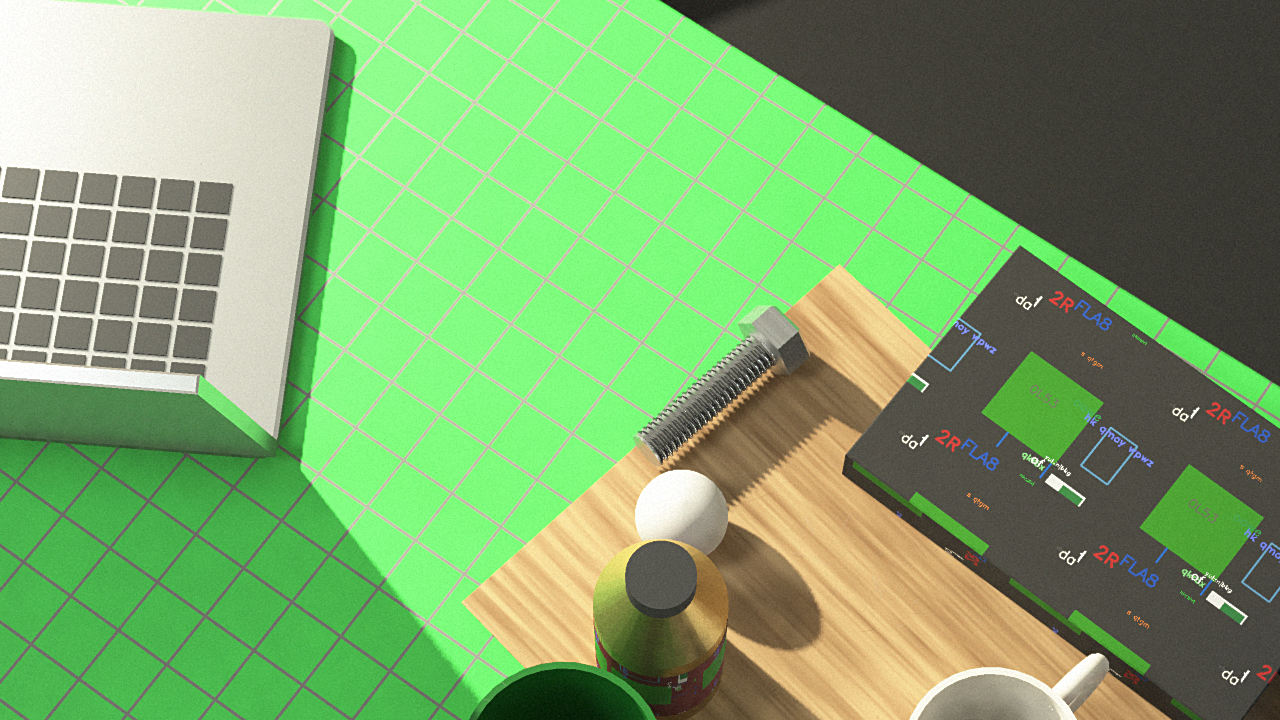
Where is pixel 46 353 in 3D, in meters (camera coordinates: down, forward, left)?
(-0.003, 1.366, 0.282)

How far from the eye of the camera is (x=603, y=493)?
135.0cm

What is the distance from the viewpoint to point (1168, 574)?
1.305 meters

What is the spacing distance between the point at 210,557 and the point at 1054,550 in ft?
1.280

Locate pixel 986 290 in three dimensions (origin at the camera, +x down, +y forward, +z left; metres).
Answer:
(-0.033, 1.357, -0.164)

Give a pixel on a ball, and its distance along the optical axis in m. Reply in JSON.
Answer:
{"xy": [683, 510], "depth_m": 1.302}

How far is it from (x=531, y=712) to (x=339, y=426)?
187mm

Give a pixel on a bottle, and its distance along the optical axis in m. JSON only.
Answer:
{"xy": [663, 625], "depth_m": 1.208}

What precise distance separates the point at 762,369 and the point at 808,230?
0.284 ft

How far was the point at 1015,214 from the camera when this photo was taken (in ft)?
7.369

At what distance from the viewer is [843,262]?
1.395 metres

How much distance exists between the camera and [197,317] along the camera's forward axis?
4.499ft

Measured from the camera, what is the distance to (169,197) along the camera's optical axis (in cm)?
139.5

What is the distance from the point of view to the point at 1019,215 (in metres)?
2.246

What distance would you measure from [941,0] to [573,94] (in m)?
0.943

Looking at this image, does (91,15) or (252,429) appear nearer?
(252,429)

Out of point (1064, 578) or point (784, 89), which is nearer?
point (1064, 578)

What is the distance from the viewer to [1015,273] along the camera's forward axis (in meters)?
1.361

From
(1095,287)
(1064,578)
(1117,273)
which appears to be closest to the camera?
(1064,578)
